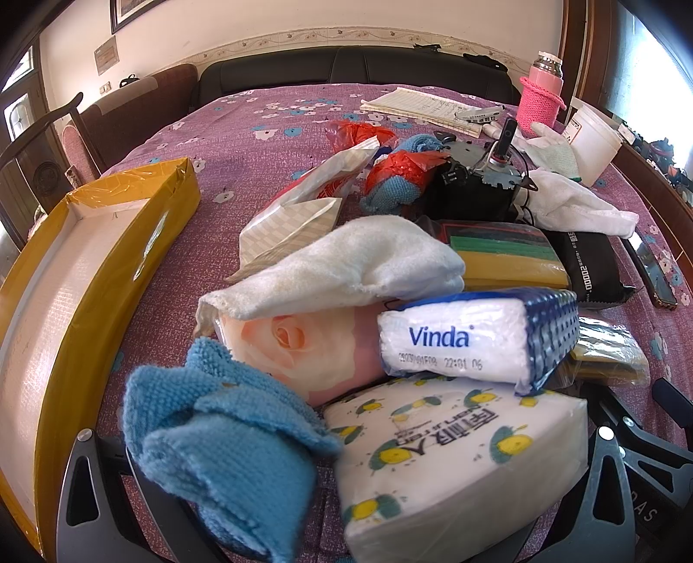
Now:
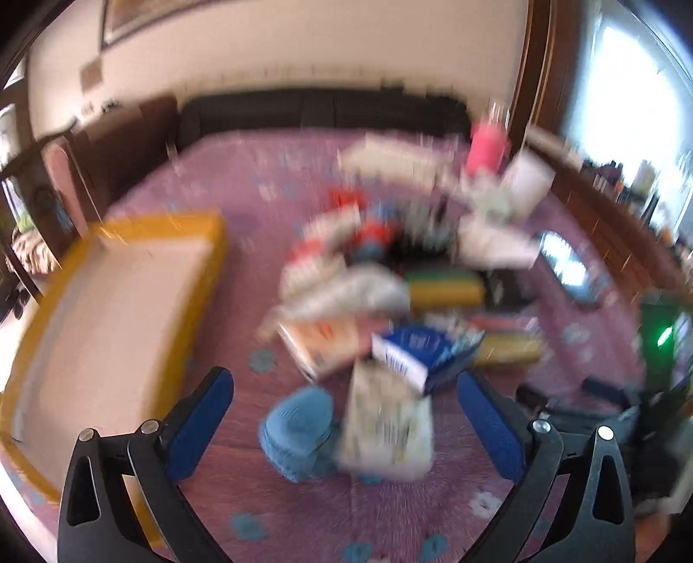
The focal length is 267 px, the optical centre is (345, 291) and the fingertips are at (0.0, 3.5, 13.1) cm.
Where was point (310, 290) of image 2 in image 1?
[271, 253]
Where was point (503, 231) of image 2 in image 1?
[583, 187]
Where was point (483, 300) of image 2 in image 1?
[569, 284]
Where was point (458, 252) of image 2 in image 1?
[526, 209]
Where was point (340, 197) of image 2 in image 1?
[356, 131]
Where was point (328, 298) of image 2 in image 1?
[292, 270]
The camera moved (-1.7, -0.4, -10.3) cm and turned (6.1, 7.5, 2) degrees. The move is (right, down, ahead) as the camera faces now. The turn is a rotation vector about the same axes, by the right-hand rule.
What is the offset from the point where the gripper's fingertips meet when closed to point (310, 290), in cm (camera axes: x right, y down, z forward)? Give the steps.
Same point in image 1: (271, 253)
Lens distortion: small
With the camera's turn undone = (271, 253) rotated by (-6.1, -7.5, -2) degrees = (232, 284)
Parallax in x = 232 - 310 = -78 px
Pixels from centre = 232 - 345 = -113 px
Depth = (focal length * move right - pixels from centre * move ahead) / parallax = (267 * (-1.7) - (-113) * (-10.3)) / (-78) = (-453.9 - 1163.9) / (-78) = -1617.8 / (-78) = 20.7 cm
Right of the camera = (x - centre x) * depth / focal length = (310 - 345) * 20.7 / 267 = -2.7 cm
Down from the camera = (y - centre y) * depth / focal length = (290 - 291) * 20.7 / 267 = -0.1 cm
Offset = (right, down, depth) - fingertips = (-2.7, -0.1, 20.7) - (0.0, 3.5, 13.1) = (-2.7, -3.6, 7.6) cm
Between the fingers? no
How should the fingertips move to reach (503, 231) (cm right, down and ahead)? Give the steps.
Same point in image 1: (583, 187)
Lens distortion: too large to triangulate
Depth ≈ 28.0 cm
Right of the camera ≈ 19.3 cm
Down from the camera ≈ -7.4 cm
Offset = (right, down, depth) - fingertips = (19.3, -7.4, 28.0) - (0.0, 3.5, 13.1) = (19.3, -10.9, 14.9) cm
Between the fingers? no
